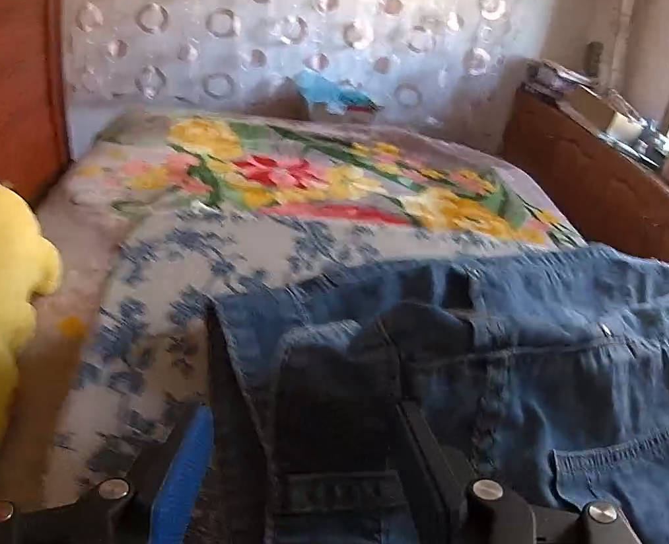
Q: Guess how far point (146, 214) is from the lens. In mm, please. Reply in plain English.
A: That's 633mm.
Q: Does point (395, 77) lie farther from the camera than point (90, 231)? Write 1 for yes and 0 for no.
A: 1
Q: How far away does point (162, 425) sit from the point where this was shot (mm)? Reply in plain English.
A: That's 162mm.
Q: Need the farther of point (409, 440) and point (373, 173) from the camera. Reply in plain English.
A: The more distant is point (373, 173).
